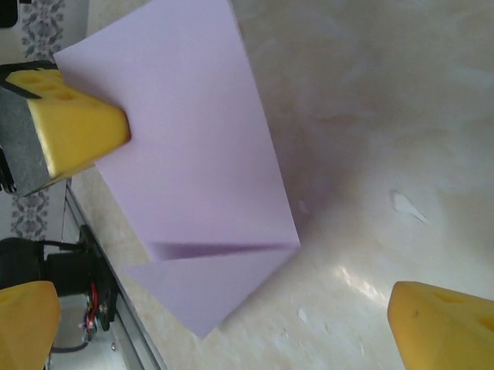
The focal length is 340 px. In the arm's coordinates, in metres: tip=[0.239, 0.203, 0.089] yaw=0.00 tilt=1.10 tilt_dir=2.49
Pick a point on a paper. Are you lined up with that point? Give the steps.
Paper: pixel (194, 181)
Going straight down, the gripper lands at: (385, 271)
Offset right in the picture ≈ -0.046 m
Offset up in the picture ≈ 0.037 m
Picture right, in the arm's axes = (cos(yaw), sin(yaw)) = (cos(0.00), sin(0.00)) = (1.000, 0.000)
Picture up, in the arm's axes = (-sin(yaw), cos(yaw)) = (0.000, 1.000)
Move = offset right × picture right + offset up × picture up = -0.046 × (1.000, 0.000) + 0.037 × (0.000, 1.000) = (-0.046, 0.037) m
Goal = tip + move = (0.239, 0.203) + (-0.046, 0.037) = (0.193, 0.240) m
Distance to move = √((-0.046)² + 0.037²) = 0.059 m
Lined up (within 0.02 m)? 0.059 ≥ 0.02, so no
